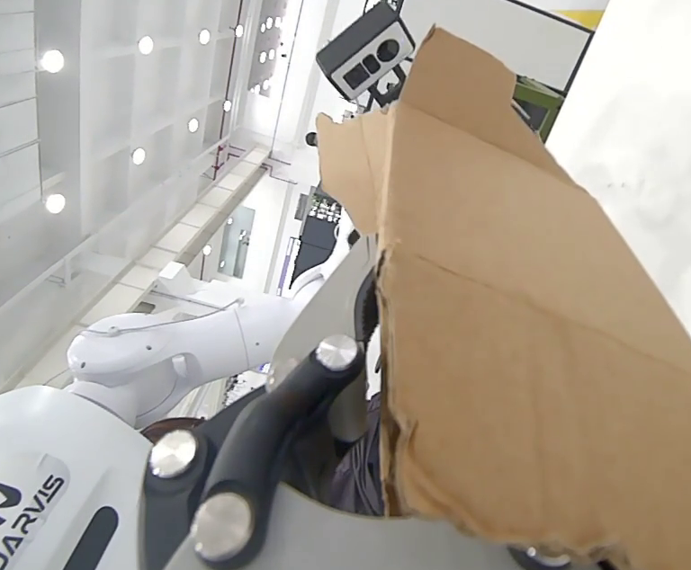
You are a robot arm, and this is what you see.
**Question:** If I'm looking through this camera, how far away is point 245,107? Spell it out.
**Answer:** Seven hundred thirty-two centimetres

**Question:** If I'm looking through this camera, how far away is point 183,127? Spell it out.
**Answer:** Seven hundred nine centimetres

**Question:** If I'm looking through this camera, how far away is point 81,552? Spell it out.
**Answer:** Thirty-six centimetres

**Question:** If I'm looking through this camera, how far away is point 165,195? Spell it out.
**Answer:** Seven hundred four centimetres

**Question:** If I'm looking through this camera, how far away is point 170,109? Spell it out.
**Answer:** Six hundred seventy centimetres

